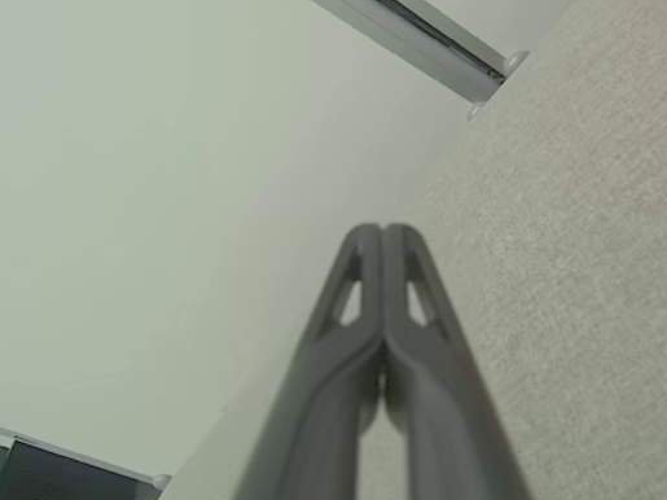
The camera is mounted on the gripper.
Measured in 3D, the distance from the surface at x=27, y=27 to the surface at x=587, y=136 is 63.2 cm.
Measured in 3D, the distance from the surface at x=270, y=299 to the surface at x=189, y=64 is 36.7 cm.
Measured in 3D, the distance from the surface at x=538, y=273 to the surface at x=610, y=434 is 8.2 cm.
The z-distance from the camera to the surface at x=587, y=136 is 28.0 cm.
The image puts the surface at x=538, y=273 at a depth of 26.7 cm.
For the surface at x=27, y=27 versus the surface at x=610, y=434, the deeper object is the surface at x=27, y=27.
